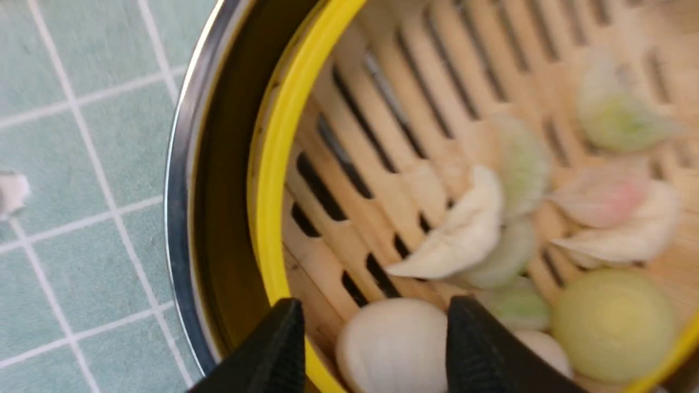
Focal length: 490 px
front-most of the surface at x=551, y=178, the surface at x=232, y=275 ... surface at x=232, y=275
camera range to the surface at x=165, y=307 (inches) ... 9.0
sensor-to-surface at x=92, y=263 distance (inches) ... 8.6
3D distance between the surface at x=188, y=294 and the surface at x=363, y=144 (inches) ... 4.0
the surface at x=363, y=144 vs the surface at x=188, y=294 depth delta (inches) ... 1.7
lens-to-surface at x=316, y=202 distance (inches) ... 8.9
